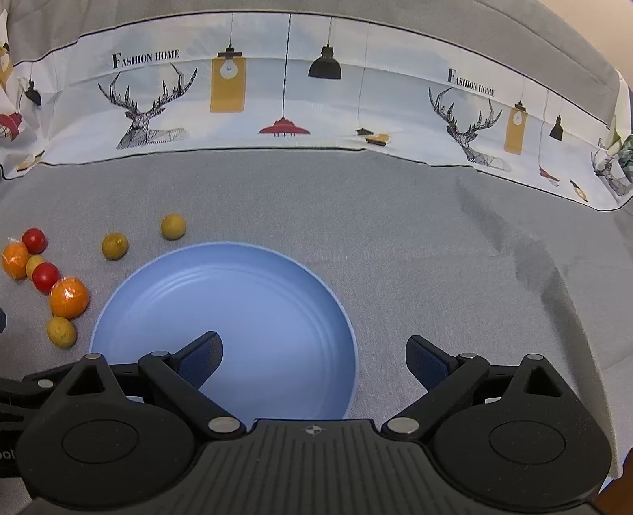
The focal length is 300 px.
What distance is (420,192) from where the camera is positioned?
0.400m

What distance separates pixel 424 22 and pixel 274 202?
45.7cm

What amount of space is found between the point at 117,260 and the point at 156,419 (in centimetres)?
27.4

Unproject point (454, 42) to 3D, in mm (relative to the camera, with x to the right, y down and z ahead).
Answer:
(270, -422, 441)

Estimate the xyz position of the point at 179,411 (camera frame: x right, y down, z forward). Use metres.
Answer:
(-0.032, 0.036, 0.059)

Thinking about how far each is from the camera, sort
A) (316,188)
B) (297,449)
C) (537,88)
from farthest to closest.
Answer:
(537,88) > (316,188) > (297,449)

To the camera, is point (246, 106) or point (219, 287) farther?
point (246, 106)

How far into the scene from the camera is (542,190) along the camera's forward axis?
1.702 feet

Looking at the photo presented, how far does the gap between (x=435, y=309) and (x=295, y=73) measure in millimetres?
446

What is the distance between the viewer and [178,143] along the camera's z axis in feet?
1.324

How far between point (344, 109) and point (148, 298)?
46.0cm

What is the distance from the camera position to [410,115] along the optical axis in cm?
53.1

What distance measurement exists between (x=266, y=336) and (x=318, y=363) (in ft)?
0.153

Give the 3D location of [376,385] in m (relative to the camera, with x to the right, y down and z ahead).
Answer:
(0.047, 0.099, 0.221)

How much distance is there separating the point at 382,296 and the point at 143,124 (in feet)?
1.560

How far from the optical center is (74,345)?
7.57 inches

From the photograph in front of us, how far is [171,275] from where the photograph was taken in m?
0.244

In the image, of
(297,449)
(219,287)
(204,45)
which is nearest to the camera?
(297,449)

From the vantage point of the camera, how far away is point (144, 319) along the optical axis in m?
0.218

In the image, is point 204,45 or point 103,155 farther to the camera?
point 204,45

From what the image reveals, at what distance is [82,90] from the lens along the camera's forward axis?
37.9 centimetres

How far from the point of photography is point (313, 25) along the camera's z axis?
0.415 meters

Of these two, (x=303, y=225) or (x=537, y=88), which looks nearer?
(x=303, y=225)
